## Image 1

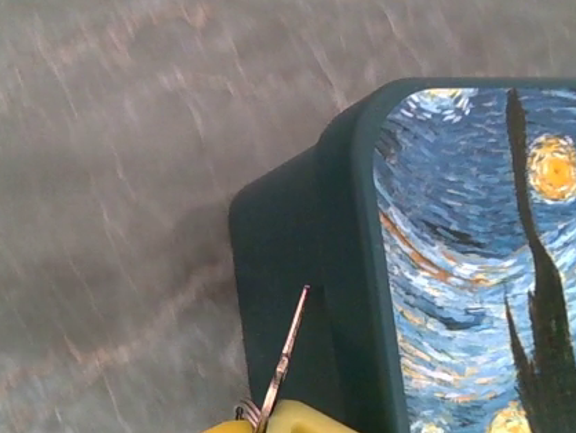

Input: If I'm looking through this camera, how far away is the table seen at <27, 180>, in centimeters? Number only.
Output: 13.2
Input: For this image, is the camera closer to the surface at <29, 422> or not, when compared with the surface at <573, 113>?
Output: no
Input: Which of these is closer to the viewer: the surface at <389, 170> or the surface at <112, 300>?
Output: surface at <389, 170>
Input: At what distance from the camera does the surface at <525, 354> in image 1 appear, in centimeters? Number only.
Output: 9.1
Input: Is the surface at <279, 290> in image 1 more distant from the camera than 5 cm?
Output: yes
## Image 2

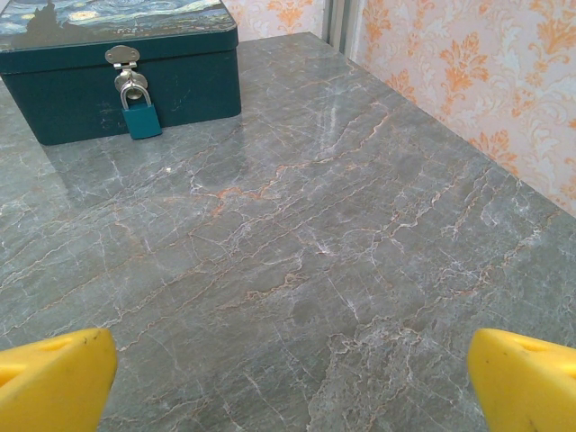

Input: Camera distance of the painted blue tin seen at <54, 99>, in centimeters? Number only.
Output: 25.7
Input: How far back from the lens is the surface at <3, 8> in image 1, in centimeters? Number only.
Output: 13.6
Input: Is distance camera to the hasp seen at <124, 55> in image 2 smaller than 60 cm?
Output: yes
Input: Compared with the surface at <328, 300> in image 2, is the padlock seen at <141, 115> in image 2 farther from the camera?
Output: yes
